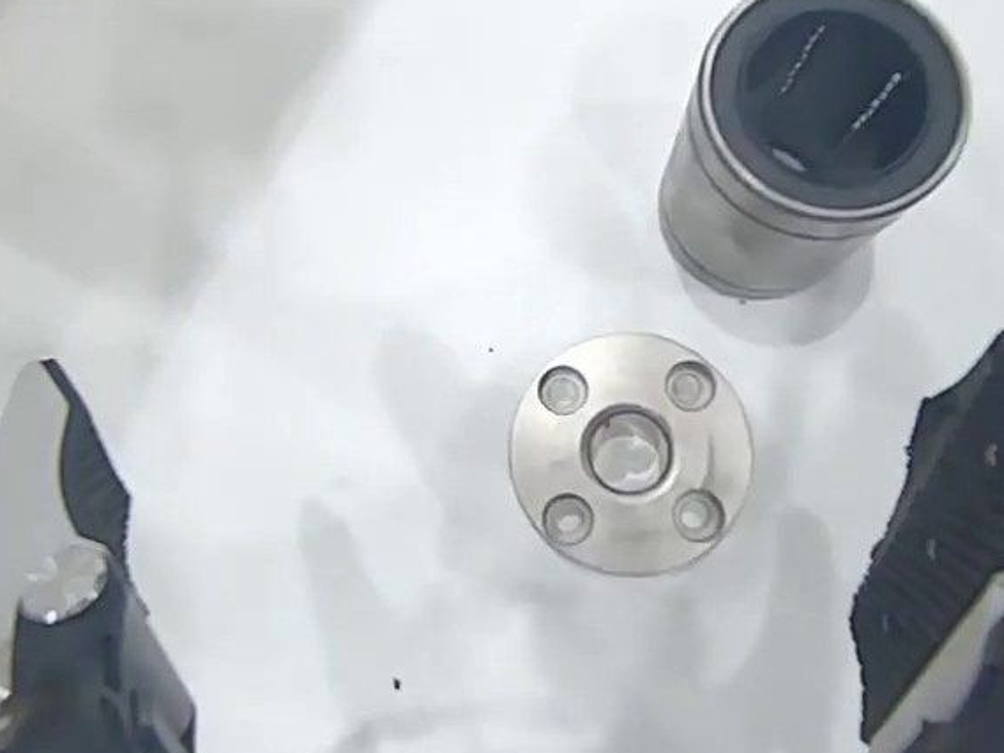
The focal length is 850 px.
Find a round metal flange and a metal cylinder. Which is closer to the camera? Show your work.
Round metal flange: at (633, 451), depth: about 21.2 cm
Metal cylinder: at (821, 129), depth: about 18.5 cm
Depths: 18.5 < 21.2
Closer: metal cylinder
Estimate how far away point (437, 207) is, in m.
0.229
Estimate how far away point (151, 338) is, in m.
0.230
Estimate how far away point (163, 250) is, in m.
0.235
